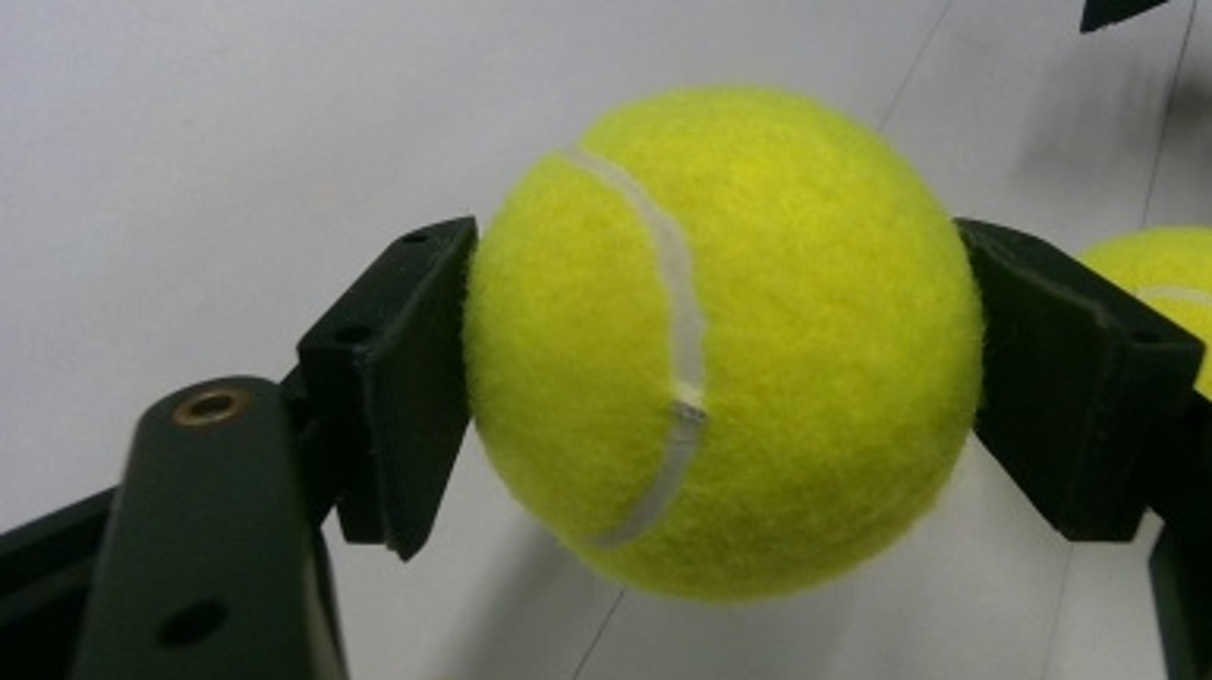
Q: Width of the fuzzy yellow-green tennis ball near (725, 325) please.
A: ~6.5cm
